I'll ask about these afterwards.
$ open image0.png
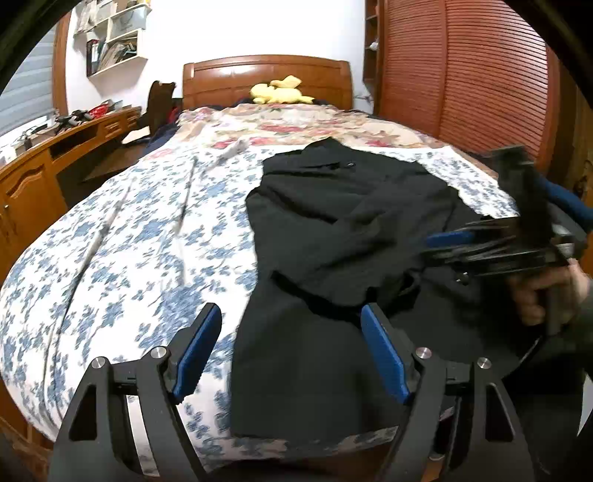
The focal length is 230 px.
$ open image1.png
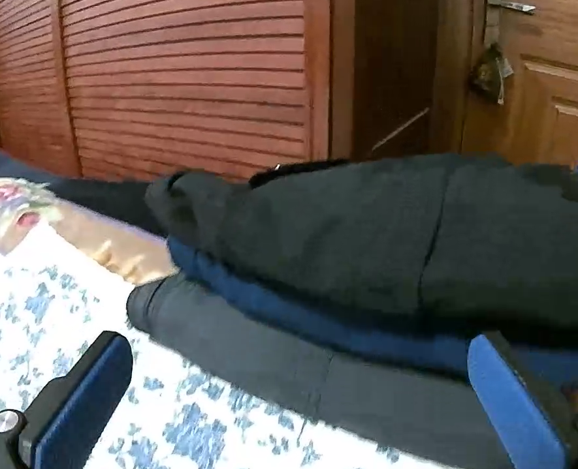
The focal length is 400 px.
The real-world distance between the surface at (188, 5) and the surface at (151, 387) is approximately fifty-one centimetres.
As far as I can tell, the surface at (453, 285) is twenty-one centimetres from the camera.
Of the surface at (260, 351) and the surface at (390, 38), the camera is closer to the surface at (260, 351).
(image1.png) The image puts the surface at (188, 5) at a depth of fifty-one centimetres.
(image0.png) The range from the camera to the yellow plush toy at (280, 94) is one hundred thirty-five centimetres.
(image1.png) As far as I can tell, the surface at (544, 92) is seventy-two centimetres from the camera.
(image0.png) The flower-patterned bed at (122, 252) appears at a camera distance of twenty-five centimetres.
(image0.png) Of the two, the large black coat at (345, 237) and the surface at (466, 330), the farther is the large black coat at (345, 237).
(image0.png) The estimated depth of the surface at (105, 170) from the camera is eighty-five centimetres.
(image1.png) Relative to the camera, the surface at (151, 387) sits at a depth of thirty-three centimetres.
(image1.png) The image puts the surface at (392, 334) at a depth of twenty-four centimetres.
